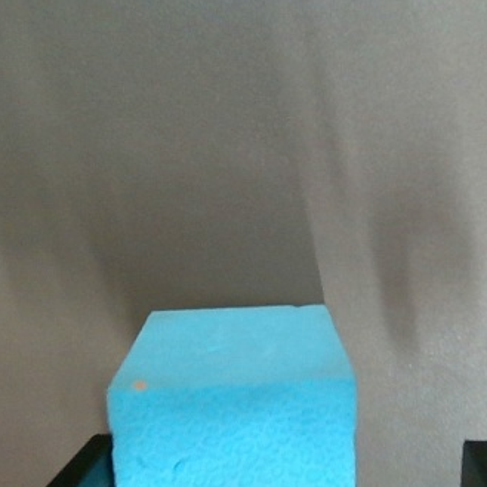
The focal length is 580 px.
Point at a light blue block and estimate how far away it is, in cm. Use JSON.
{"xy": [231, 401], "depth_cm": 12.8}
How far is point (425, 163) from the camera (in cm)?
18.6
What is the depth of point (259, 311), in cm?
19.0
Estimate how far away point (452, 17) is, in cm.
17.7
